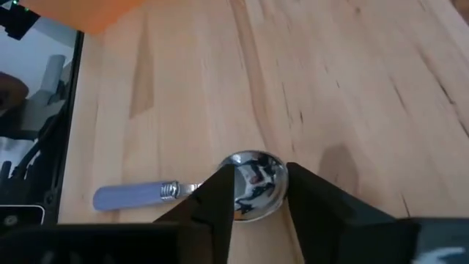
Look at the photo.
Q: If the picture were rotated 90 degrees to the left, would the spoon @ (261, 173) sit below or above the slim handle @ (116, 197)?
A: Above.
Q: Would a rightward sideways sweep of the gripper, in the camera's view, be the direction that could clip the slim handle @ (116, 197)?
A: No.
Q: Suppose a lens blur is added that grows stronger with distance from the camera. Which of the slim handle @ (116, 197) or the spoon @ (261, 173) would be less blurred?
A: The spoon.
